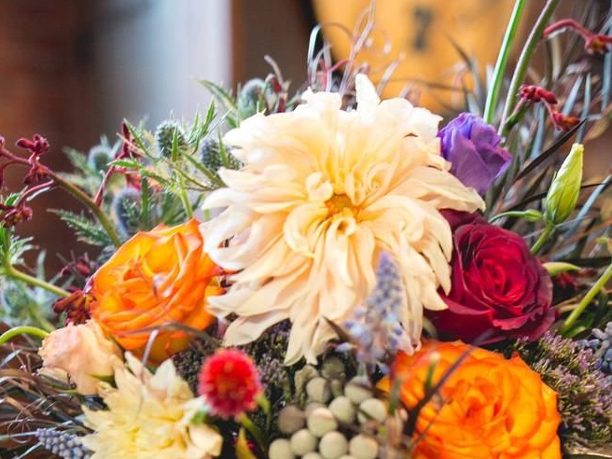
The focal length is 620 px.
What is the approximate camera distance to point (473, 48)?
4.72 feet

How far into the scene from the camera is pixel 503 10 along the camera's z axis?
1506 millimetres

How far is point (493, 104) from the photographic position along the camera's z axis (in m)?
0.40

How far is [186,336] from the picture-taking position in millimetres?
326

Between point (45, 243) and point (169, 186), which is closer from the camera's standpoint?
point (169, 186)

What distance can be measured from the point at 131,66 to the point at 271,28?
0.59m

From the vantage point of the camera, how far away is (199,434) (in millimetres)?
273

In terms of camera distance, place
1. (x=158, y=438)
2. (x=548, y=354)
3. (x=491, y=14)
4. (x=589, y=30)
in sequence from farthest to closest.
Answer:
(x=491, y=14)
(x=589, y=30)
(x=548, y=354)
(x=158, y=438)

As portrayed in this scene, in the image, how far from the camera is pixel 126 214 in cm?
43

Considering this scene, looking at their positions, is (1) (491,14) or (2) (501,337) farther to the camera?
(1) (491,14)

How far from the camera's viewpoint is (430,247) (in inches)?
12.2

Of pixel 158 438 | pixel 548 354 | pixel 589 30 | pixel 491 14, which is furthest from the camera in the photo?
pixel 491 14

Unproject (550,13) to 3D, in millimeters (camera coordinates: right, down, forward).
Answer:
(155, -137, 387)

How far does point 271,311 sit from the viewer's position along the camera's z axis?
0.31 meters

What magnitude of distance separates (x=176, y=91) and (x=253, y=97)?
1150 millimetres

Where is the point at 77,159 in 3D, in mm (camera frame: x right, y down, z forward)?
(-165, -51, 453)

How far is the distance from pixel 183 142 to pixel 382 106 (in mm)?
116

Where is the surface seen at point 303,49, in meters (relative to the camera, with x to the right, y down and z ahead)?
(0.00, -0.38, 1.30)

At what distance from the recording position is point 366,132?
32 cm

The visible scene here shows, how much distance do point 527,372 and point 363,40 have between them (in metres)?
0.26

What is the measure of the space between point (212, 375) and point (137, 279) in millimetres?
103

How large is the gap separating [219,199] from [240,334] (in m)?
0.07

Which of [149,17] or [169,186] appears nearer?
[169,186]
